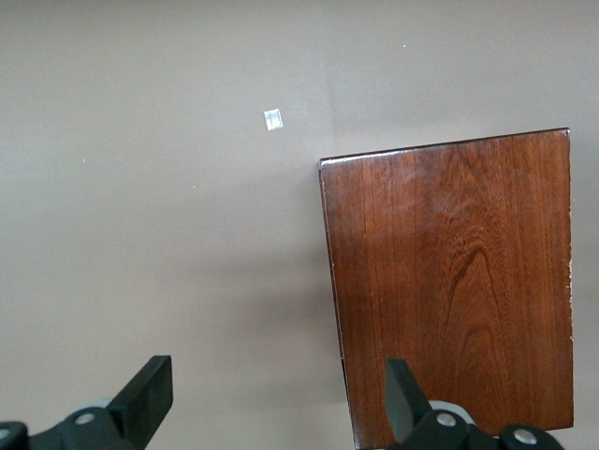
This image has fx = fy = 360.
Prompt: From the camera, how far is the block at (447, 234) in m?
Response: Roughly 0.383 m

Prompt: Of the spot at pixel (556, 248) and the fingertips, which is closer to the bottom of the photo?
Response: The fingertips

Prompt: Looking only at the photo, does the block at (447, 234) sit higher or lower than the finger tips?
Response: Higher

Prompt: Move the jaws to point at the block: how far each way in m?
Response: Right: 0.164 m, then up: 0.037 m

